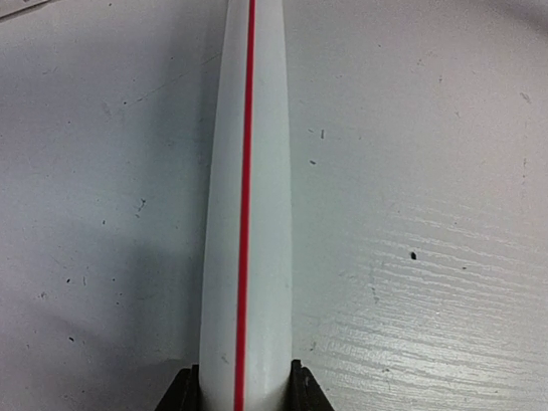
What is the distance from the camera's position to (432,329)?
101mm

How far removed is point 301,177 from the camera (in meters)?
0.123

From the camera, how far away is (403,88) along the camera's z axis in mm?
139

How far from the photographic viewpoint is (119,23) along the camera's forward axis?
0.167m

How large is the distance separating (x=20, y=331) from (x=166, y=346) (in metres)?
0.063

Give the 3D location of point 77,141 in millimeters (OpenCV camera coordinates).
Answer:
(-87, -29, 134)

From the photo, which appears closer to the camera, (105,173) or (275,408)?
(275,408)

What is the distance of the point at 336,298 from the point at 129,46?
15.8 centimetres

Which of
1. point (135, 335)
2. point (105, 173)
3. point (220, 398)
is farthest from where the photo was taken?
point (105, 173)

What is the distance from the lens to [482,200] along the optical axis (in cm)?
11.8

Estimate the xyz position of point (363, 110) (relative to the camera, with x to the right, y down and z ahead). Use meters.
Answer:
(0.037, -0.039, 0.135)

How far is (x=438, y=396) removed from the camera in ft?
0.302

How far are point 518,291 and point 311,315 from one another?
8.1 cm

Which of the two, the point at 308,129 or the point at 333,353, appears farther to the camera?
the point at 308,129

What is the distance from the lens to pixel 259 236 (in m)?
0.100

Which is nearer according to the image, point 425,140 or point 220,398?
point 220,398

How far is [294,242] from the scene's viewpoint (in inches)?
4.49

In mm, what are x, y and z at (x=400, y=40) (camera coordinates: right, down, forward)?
(65, -83, 152)

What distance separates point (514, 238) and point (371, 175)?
0.064 meters

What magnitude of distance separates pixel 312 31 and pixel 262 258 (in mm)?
119

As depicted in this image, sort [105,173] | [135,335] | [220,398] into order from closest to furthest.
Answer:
[220,398] → [135,335] → [105,173]

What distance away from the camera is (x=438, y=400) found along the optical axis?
92 millimetres

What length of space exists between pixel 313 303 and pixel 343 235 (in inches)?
0.99
